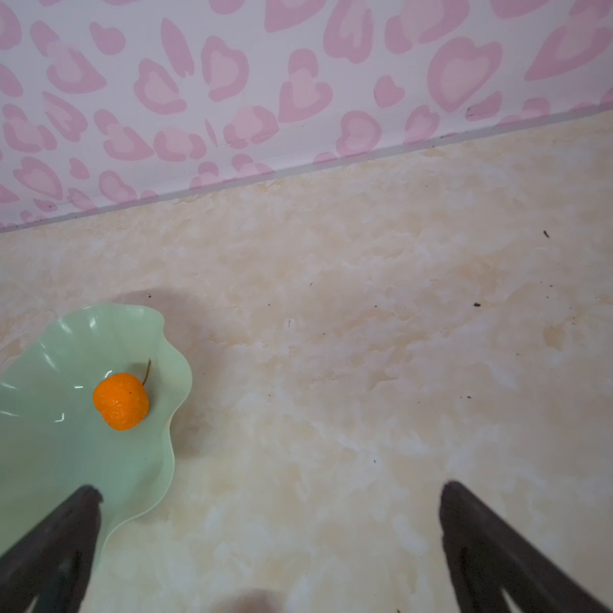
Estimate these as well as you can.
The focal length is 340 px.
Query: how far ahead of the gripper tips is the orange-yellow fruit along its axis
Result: 180 millimetres
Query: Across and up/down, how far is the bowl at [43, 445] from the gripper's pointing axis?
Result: left by 222 millimetres, down by 185 millimetres
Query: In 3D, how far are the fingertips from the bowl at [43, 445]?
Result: 346 millimetres
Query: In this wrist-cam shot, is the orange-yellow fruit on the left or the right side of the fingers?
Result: left
